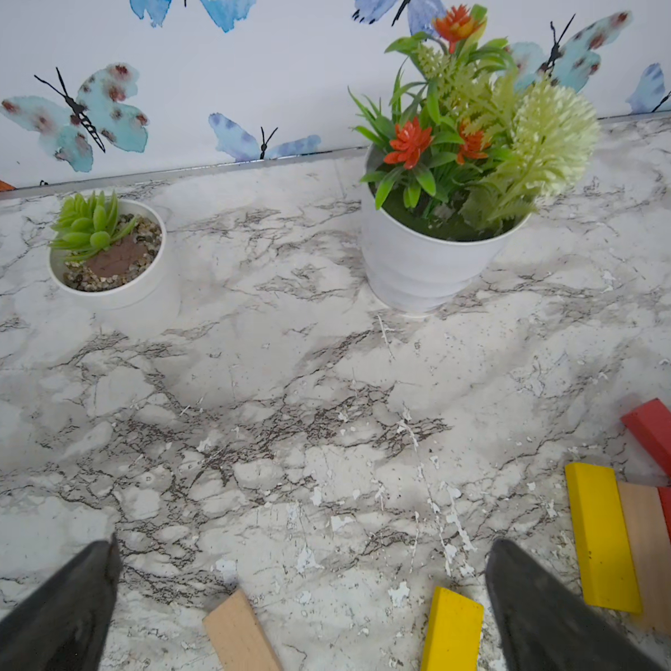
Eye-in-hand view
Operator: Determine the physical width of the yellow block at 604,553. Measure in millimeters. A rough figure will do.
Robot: Best guess: 38 millimetres.
